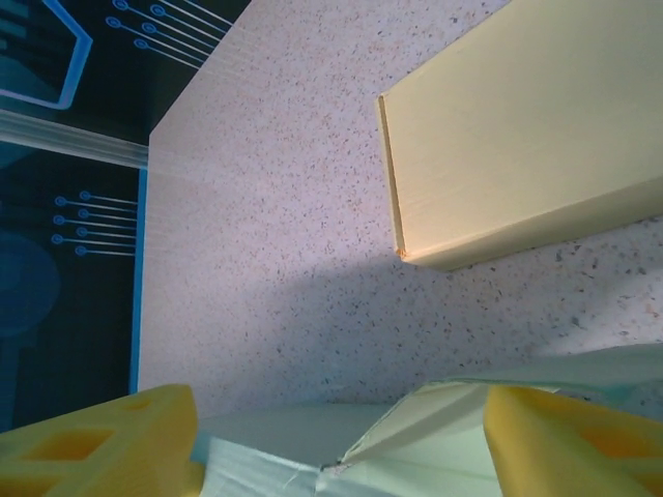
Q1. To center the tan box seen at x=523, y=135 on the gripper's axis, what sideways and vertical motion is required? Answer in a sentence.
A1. To center the tan box seen at x=523, y=135 on the tool axis, the gripper moves 8.1 centimeters right and 4.1 centimeters up.

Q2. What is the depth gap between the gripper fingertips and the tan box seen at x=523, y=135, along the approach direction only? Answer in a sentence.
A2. To be level with the tan box seen at x=523, y=135, the gripper must still advance 11.1 centimeters.

